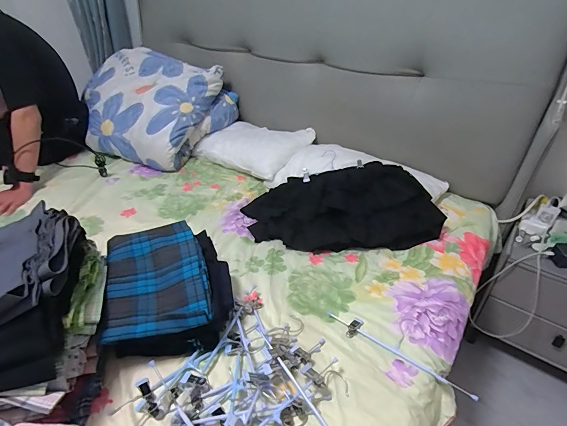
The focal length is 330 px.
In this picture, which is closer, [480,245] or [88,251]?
[88,251]

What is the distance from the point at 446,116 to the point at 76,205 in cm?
122.6

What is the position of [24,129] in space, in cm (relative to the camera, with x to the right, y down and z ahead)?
(-85.7, -27.7, 110.3)

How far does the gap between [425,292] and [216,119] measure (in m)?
0.99

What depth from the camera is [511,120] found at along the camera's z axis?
941 millimetres

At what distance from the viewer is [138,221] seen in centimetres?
104.1

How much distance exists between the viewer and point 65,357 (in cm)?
49.8

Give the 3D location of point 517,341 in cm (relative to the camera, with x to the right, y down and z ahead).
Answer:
(70.7, 38.8, 100.8)

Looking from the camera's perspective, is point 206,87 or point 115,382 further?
point 206,87

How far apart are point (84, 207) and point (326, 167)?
0.81 metres

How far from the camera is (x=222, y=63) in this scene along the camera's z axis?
1.36 m

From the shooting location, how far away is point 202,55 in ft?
4.67

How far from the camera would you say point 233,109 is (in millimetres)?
1373

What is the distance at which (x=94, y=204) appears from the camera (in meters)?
1.11

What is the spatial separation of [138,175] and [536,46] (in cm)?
129.8

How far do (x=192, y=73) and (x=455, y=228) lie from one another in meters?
1.11

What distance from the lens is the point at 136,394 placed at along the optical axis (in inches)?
23.28

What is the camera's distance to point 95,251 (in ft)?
2.22

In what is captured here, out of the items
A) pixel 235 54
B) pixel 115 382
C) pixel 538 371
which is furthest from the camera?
pixel 235 54

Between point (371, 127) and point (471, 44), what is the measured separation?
0.36 meters

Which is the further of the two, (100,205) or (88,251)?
(100,205)

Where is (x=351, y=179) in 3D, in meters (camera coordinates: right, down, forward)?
(0.202, -0.098, 0.992)

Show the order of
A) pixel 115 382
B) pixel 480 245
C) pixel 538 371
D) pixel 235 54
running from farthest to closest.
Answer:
pixel 235 54 → pixel 538 371 → pixel 480 245 → pixel 115 382
